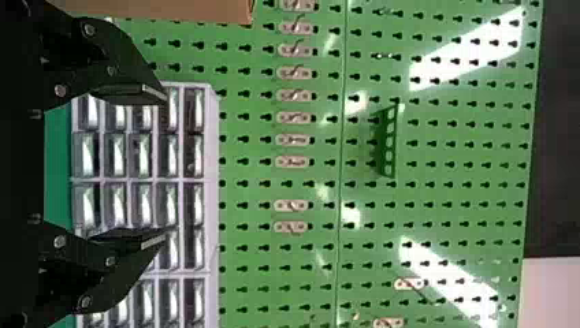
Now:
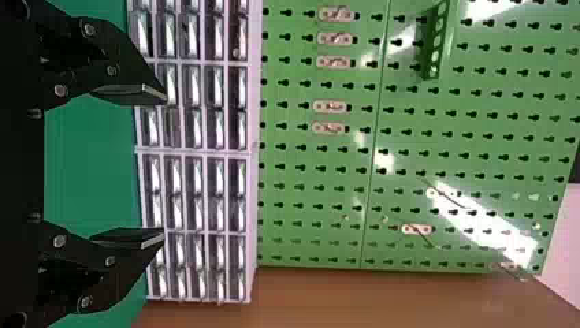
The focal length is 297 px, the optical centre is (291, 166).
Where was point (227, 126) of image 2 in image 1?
[183, 243]
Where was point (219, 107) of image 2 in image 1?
[173, 225]
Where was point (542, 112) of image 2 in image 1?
[490, 199]
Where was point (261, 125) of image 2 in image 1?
[221, 226]
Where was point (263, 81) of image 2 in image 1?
[221, 183]
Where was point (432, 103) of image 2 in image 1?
[391, 196]
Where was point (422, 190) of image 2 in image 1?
[390, 282]
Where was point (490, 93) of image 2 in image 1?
[442, 184]
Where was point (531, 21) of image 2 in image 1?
[468, 120]
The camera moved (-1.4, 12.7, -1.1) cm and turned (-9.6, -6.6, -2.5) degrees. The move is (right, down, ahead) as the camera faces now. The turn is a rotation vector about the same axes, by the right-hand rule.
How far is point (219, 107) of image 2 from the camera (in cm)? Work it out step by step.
Match in image 1: (173, 225)
Lens distortion: small
Corrected for the turn = (173, 225) rotated by (9.6, 6.6, 2.5) degrees = (211, 169)
Disparity in y = 169 - 107 = 62 px
Pixels from centre = 169 - 166 = 3 px
Depth = (focal length * move down - pixels from centre * move ahead) / disparity = (297 * 12.7 - 3 * (-1.1)) / 62 = (3771.9 - (-3.3)) / 62 = 3775.2 / 62 = 60.9 cm
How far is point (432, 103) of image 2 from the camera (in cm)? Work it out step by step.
Match in image 1: (391, 196)
Lens distortion: small
Corrected for the turn = (391, 196) rotated by (9.6, 6.6, 2.5) degrees = (430, 152)
Disparity in y = 152 - 103 = 49 px
Pixels from centre = 152 - 166 = -14 px
Depth = (focal length * move down - pixels from centre * move ahead) / disparity = (297 * 12.7 - (-14) * (-1.1)) / 49 = (3771.9 - 15.4) / 49 = 3756.5 / 49 = 76.7 cm
